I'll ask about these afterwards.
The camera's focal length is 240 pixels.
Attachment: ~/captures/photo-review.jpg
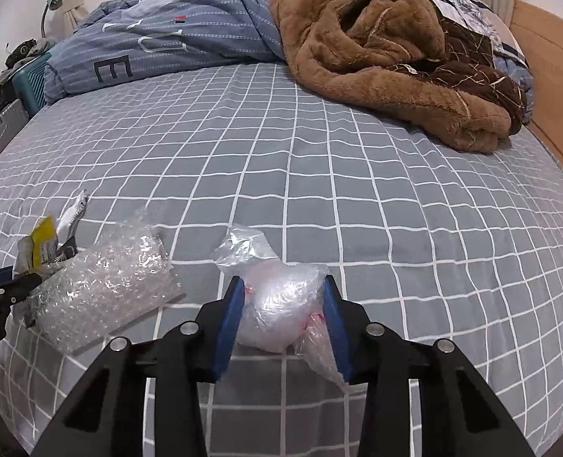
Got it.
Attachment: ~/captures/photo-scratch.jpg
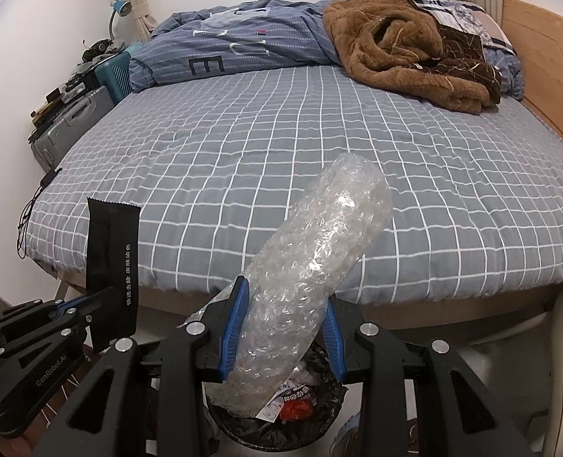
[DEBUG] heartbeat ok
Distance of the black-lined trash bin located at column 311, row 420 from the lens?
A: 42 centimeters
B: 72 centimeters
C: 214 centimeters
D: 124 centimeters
A
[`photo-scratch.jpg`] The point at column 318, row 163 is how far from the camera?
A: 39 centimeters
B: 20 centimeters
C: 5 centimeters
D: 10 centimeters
A
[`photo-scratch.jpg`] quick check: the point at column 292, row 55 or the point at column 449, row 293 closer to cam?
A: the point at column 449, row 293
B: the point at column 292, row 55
A
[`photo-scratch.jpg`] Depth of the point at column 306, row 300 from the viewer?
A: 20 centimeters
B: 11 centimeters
B
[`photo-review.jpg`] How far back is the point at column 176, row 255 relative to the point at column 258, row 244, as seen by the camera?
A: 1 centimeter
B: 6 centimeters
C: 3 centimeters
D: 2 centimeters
B
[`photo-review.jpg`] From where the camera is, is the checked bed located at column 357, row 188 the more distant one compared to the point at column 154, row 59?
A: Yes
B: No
B
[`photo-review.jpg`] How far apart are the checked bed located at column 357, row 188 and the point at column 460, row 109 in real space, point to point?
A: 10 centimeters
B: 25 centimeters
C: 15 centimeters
B
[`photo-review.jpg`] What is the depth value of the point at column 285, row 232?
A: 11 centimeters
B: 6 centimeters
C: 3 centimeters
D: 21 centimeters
D
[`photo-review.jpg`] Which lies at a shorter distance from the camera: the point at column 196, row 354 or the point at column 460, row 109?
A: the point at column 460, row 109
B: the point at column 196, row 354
B
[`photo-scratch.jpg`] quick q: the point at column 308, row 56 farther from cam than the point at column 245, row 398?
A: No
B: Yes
B
